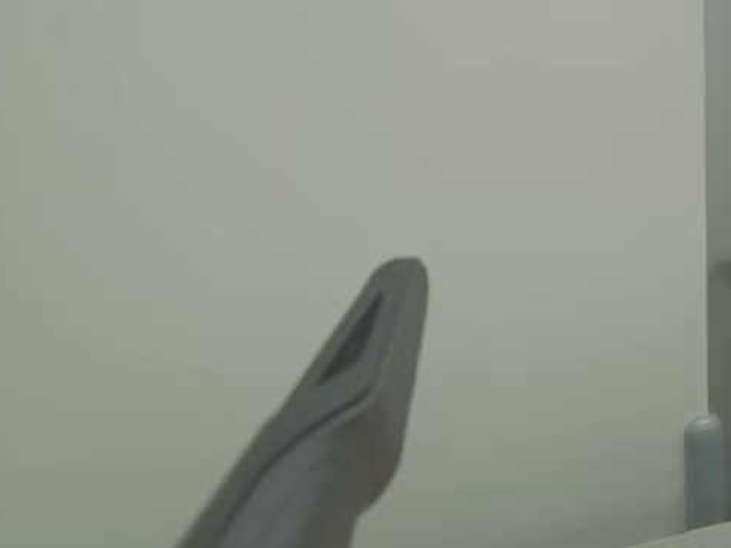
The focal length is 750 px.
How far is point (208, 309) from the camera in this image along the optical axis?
0.63m

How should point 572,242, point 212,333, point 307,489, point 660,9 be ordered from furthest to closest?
point 212,333 > point 572,242 > point 660,9 > point 307,489

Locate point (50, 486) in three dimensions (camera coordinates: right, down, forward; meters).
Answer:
(-0.248, 0.173, 0.704)

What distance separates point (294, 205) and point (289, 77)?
9.5 cm

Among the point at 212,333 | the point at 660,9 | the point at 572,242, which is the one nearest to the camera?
the point at 660,9

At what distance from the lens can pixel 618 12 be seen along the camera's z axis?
1.661ft

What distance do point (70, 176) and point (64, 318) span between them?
11.4cm

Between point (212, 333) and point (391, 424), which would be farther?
point (212, 333)

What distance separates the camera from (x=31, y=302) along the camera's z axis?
635 millimetres

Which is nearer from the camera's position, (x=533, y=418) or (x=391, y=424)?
(x=391, y=424)

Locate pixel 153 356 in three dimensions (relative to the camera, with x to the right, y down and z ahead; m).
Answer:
(-0.157, 0.063, 0.647)

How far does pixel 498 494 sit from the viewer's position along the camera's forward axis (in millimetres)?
683

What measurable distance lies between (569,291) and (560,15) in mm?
222

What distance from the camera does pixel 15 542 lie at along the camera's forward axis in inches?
28.68

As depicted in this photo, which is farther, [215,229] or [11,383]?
[11,383]

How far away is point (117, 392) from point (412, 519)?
0.880 feet

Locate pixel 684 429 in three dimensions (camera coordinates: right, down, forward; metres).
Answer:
(0.289, 0.147, 0.643)

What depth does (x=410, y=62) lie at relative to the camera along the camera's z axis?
53.7 centimetres

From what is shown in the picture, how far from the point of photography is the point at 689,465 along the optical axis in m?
0.66

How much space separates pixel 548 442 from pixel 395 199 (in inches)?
10.41

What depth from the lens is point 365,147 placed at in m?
0.56

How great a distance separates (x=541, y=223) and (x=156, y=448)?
36.5 cm

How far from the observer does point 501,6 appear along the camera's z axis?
1.688 feet
